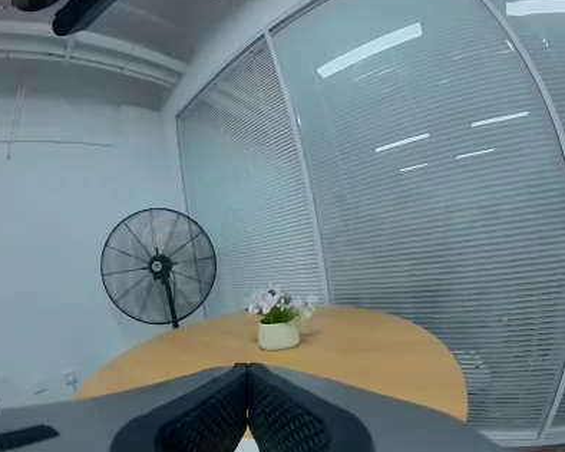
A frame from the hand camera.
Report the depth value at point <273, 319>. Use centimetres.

Depth: 57.1 cm.

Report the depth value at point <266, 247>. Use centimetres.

Depth: 121.3 cm.

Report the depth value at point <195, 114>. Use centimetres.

Depth: 156.5 cm.

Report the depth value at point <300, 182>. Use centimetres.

Depth: 108.9 cm.

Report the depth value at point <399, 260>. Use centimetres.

Depth: 84.0 cm.

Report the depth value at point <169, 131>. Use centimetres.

Depth: 174.3 cm.

